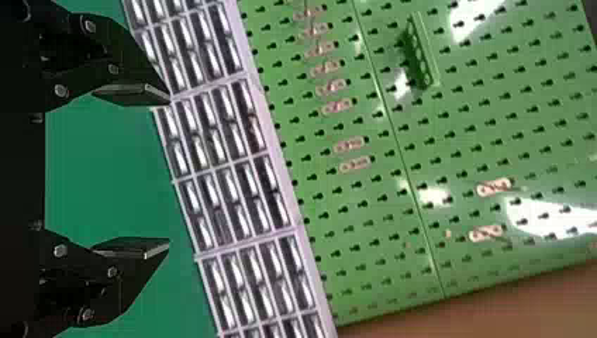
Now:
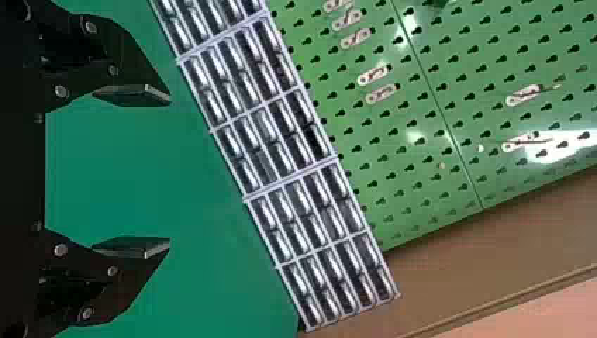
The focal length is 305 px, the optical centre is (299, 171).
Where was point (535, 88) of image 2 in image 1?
[507, 182]
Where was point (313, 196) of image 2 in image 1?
[266, 266]
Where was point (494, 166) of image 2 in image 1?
[460, 253]
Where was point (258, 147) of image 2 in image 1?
[218, 206]
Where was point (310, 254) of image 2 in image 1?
[255, 326]
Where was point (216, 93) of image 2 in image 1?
[184, 145]
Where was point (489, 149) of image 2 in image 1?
[456, 236]
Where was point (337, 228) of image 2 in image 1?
[286, 303]
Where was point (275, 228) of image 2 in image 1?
[222, 293]
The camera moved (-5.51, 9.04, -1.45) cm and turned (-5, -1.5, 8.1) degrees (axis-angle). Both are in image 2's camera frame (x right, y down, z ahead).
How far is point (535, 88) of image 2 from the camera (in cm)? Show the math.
Same point in image 1: (507, 182)
Lens distortion: small
With the camera's turn undone = (507, 182) rotated by (5, 1.5, -8.1) degrees = (518, 125)
Parallax in y = 125 - 88 = 37 px
Pixels from centre = 125 - 171 = -46 px
Depth = (focal length * move down - pixels from centre * move ahead) / parallax = (305 * 9.04 - (-46) * (-1.45)) / 37 = (2757.2 - 66.7) / 37 = 2690.5 / 37 = 72.7 cm
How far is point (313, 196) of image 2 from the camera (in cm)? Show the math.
Same point in image 1: (266, 266)
Lens distortion: small
With the camera's turn undone = (266, 266) rotated by (5, 1.5, -8.1) degrees = (286, 240)
Parallax in y = 240 - 196 = 44 px
Pixels from centre = 240 - 171 = 69 px
Depth = (focal length * move down - pixels from centre * move ahead) / parallax = (305 * 9.04 - 69 * (-1.45)) / 44 = (2757.2 - (-100.05)) / 44 = 2857.25 / 44 = 64.9 cm
